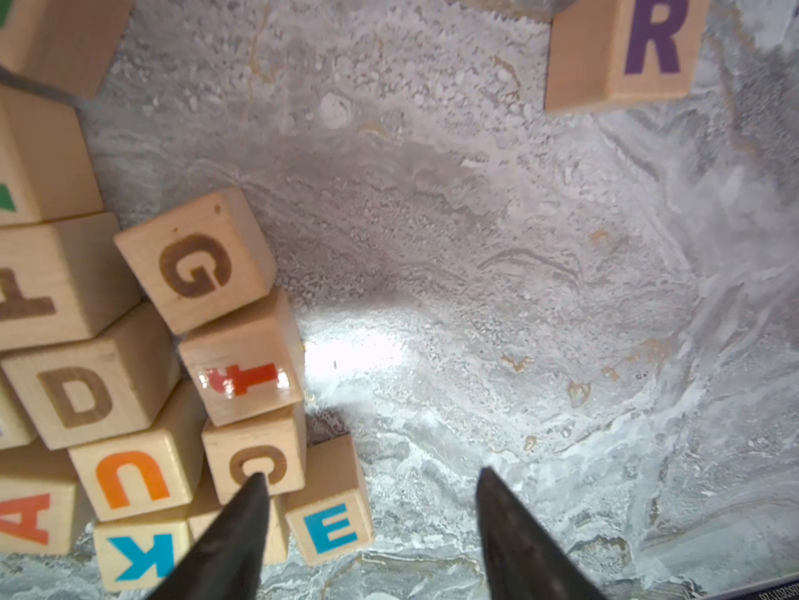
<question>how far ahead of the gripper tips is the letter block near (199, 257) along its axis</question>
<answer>1.0 in</answer>
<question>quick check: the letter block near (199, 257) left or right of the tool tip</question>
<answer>left</answer>
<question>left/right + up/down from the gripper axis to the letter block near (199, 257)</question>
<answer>1.9 in to the left / 2.2 in up</answer>
